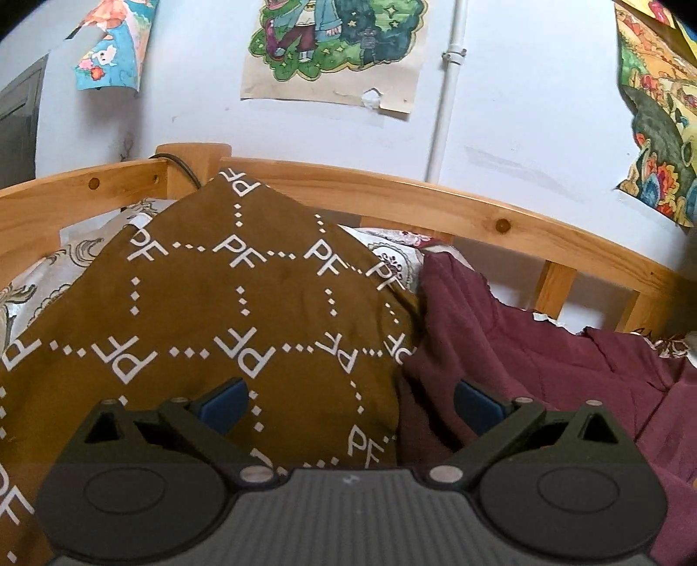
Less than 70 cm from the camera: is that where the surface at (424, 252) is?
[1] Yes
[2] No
1
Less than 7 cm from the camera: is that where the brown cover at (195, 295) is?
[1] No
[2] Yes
1
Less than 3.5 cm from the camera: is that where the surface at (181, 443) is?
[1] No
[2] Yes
1
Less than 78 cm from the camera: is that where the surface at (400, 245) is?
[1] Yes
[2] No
1
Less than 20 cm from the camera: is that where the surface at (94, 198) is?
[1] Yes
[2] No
2
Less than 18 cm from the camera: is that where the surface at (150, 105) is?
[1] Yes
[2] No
2
